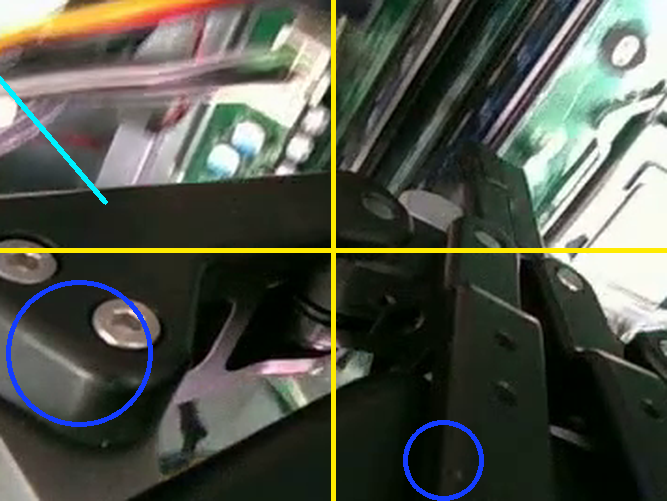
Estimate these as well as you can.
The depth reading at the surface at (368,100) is 18.2 centimeters.
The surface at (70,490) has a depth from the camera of 7.2 centimeters.
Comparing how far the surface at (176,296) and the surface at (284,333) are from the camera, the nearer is the surface at (176,296).
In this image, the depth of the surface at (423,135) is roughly 18.7 centimeters.
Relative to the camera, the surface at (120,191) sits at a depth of 9.6 centimeters.
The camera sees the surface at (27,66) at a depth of 13.8 centimeters.
